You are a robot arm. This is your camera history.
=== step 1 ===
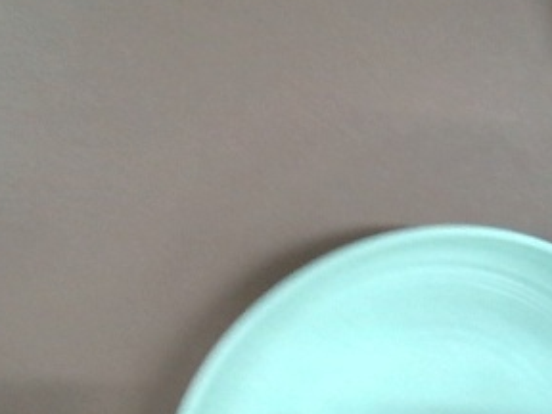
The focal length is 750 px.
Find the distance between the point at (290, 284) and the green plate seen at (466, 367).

That's roughly 7.8 centimetres.

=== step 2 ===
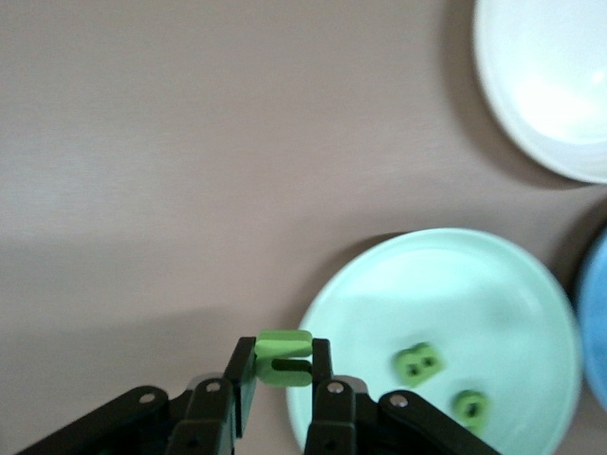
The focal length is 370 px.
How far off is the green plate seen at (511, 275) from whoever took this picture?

I'd estimate 25.3 centimetres.

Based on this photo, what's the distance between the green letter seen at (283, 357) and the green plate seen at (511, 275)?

Best guess: 18.5 centimetres.

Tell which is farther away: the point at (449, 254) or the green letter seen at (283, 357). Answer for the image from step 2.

The point at (449, 254), by depth.

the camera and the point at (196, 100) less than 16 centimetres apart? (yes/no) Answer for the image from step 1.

No

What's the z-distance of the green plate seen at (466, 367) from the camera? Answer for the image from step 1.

Somewhere near 26.8 centimetres.

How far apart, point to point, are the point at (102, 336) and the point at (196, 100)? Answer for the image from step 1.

About 8.9 centimetres apart.

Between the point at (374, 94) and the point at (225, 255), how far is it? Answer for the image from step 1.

That's roughly 7.9 centimetres.

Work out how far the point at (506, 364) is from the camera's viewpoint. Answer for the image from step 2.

Depth: 26.0 centimetres.

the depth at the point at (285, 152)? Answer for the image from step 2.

The camera is 24.1 centimetres from the point at (285, 152).

